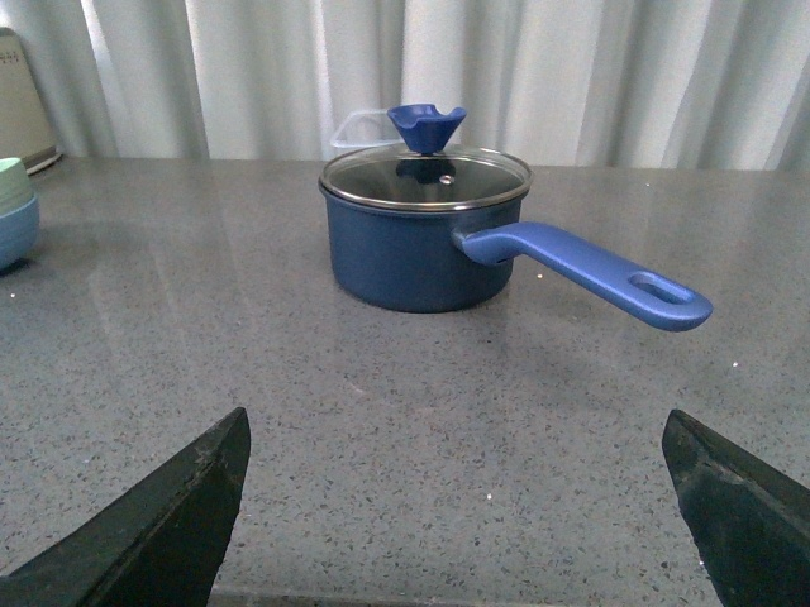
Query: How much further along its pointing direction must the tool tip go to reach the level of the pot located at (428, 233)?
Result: 25.7 centimeters
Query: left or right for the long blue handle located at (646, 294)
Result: right
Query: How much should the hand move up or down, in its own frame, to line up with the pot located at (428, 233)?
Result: down: 6.1 centimeters
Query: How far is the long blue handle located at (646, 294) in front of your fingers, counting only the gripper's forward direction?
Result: 12.3 centimeters
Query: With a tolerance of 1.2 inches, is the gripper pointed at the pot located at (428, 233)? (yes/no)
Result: no
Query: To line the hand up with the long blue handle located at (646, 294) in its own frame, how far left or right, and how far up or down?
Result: right: 10.0 centimeters / down: 3.7 centimeters
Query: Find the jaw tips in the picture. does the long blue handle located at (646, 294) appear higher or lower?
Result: higher
